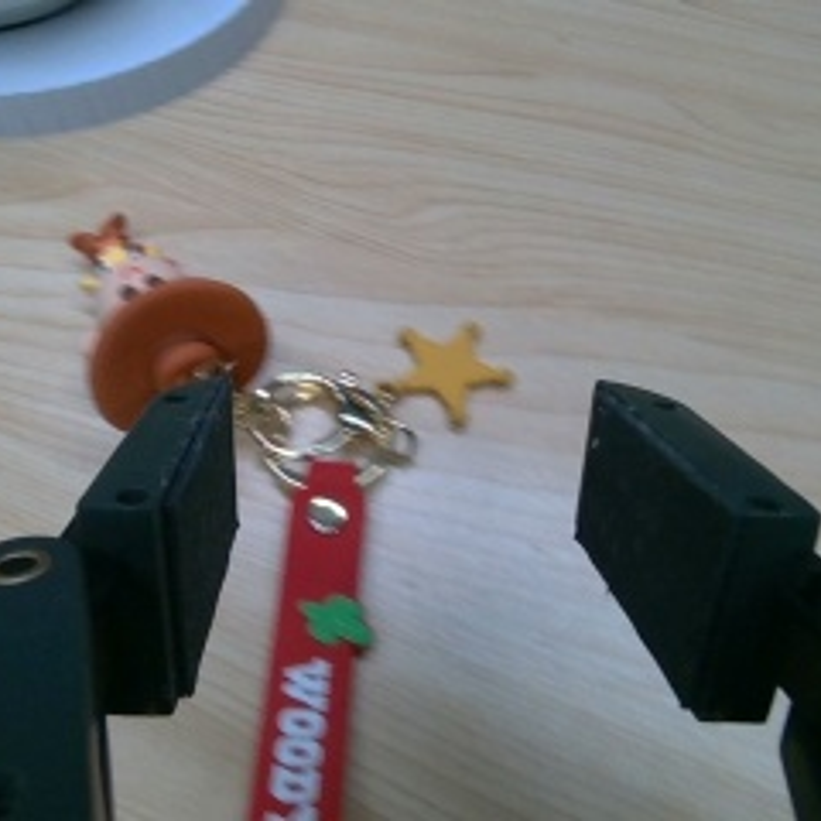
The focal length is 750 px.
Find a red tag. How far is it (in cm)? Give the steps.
Location: (326, 637)
Edge pixels: (277, 637), (358, 649)
Size in pixels = sqrt((358 - 277)^2 + (649 - 637)^2) = 82 px
Physical size: about 1.6 cm
Depth = focal length * physical size / size in pixels = 750 * 1.6 / 82 = 14.6 cm
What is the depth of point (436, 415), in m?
0.18
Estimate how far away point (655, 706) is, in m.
0.14
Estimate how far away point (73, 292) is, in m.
0.20
